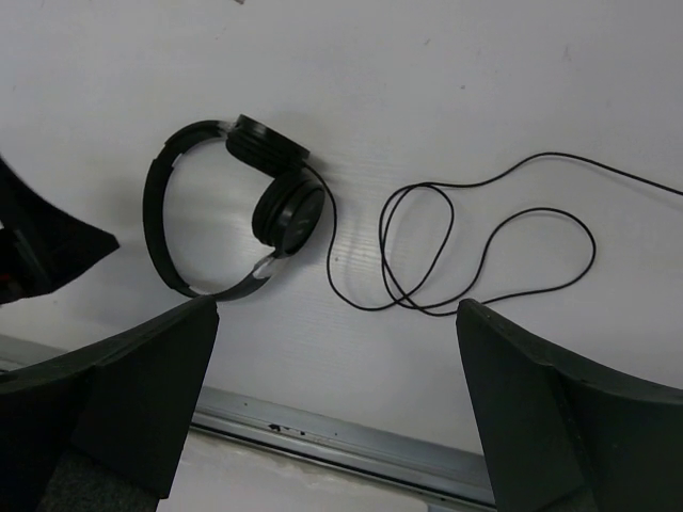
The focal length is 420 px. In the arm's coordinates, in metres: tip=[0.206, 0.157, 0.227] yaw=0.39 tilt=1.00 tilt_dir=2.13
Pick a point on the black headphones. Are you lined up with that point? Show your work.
Black headphones: at (288, 210)
Where the gripper would land, going straight down: (407, 302)
Gap right in the picture ≈ -0.080 m
Gap up in the picture ≈ 0.068 m
Picture right, in the arm's axes = (cos(yaw), sin(yaw)) = (cos(0.39), sin(0.39)) = (0.925, 0.380)
Picture up, in the arm's axes = (-sin(yaw), cos(yaw)) = (-0.380, 0.925)
Move = gap right × picture right + gap up × picture up = -0.080 × (0.925, 0.380) + 0.068 × (-0.380, 0.925) = (-0.100, 0.033) m
New position = tip + move = (0.206, 0.157) + (-0.100, 0.033) = (0.106, 0.190) m
Length of the move = √((-0.100)² + 0.033²) = 0.105 m
Lined up (within 0.02 m)? 0.105 ≥ 0.02, so no
